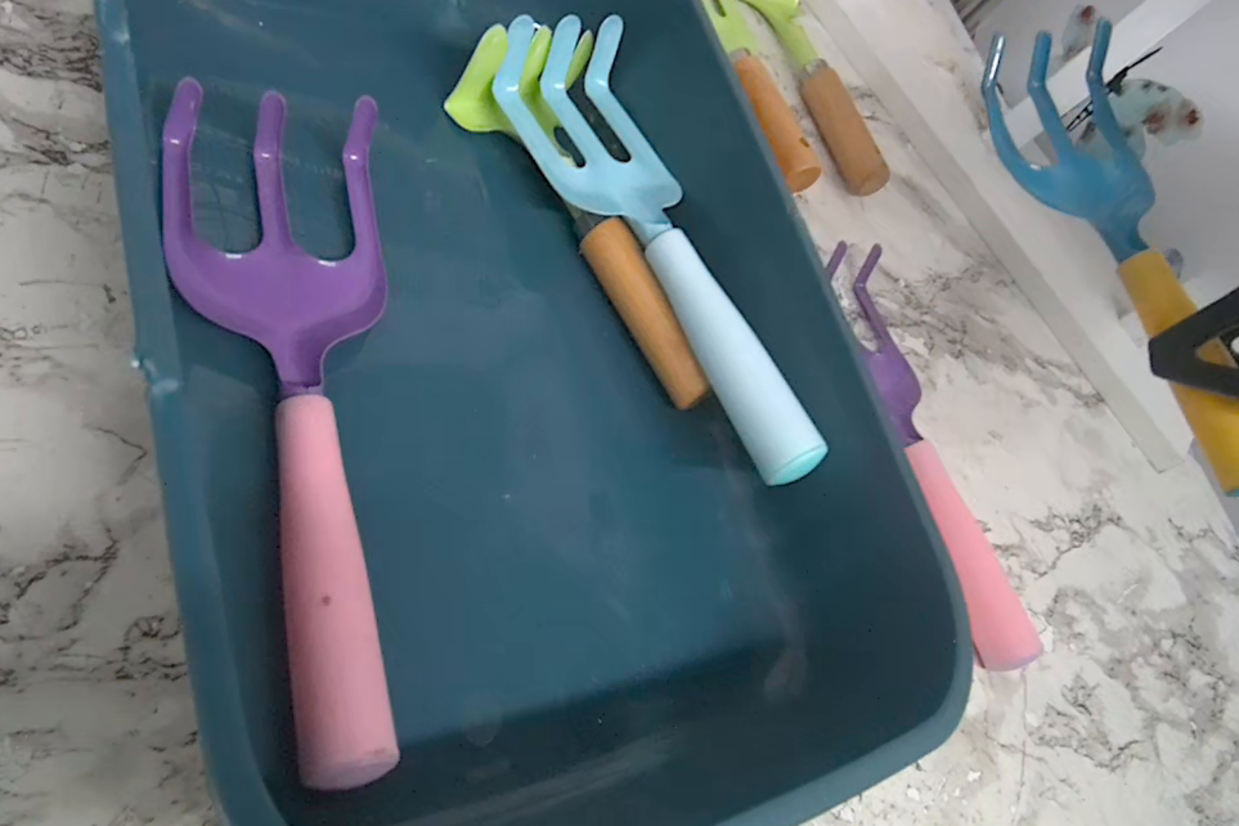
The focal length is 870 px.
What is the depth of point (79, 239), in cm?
26.3
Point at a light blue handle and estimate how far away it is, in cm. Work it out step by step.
Pixel: (784, 441)
Opposite edges: (666, 229), (802, 476)
Span in the image = √((802 − 666)² + (476 − 229)²) = 282 px
Physical span ≈ 10.5 cm
Distance = focal length × physical span / span in the image = 870 × 10.5 / 282 = 32.4 cm
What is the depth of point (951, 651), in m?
0.27
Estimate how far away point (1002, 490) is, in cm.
46.3
